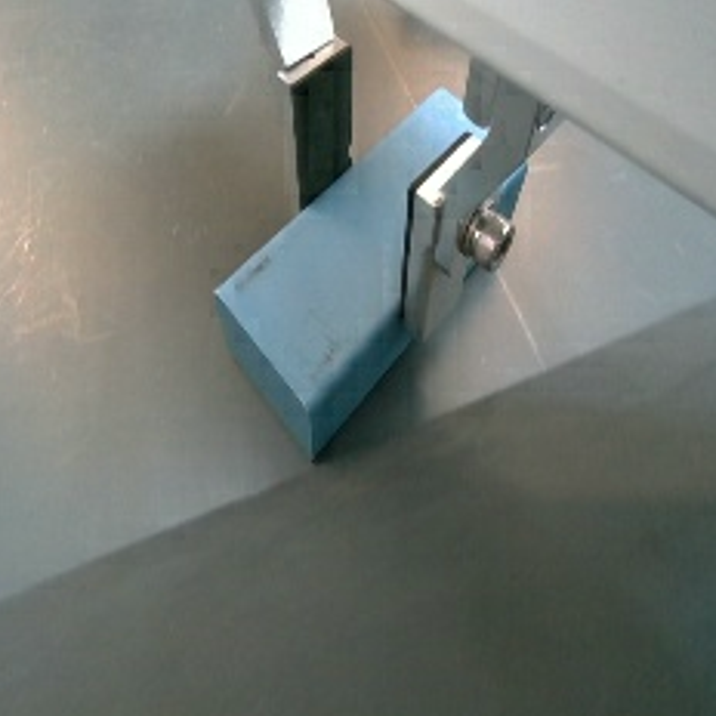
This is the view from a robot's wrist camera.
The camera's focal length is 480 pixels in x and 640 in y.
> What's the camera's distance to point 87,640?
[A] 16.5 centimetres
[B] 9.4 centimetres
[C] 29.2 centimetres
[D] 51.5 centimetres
[B]
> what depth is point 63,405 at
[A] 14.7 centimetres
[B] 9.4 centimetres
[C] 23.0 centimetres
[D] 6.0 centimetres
[A]
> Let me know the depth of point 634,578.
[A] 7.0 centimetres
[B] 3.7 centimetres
[A]
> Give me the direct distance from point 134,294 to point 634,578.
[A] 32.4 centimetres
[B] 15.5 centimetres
[B]
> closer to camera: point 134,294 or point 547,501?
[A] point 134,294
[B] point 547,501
[B]
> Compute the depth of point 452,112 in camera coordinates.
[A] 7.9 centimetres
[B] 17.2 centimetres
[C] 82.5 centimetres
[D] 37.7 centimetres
[B]
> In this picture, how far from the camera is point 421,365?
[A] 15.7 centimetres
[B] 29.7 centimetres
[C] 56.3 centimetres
[A]
